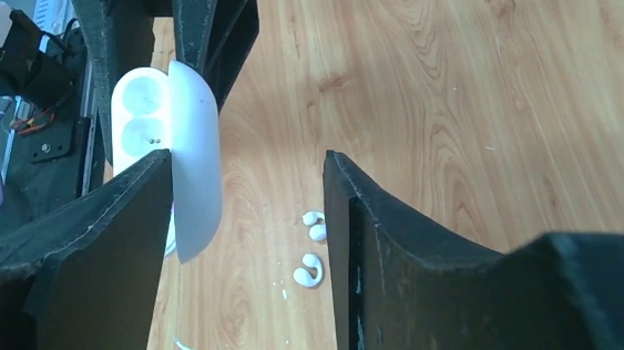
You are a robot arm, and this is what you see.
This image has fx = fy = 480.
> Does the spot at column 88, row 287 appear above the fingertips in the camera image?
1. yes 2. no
2
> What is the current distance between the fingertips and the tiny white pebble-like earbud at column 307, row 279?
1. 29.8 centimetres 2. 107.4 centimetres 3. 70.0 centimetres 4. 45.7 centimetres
1
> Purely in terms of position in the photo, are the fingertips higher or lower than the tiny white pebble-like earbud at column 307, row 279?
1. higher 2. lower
1
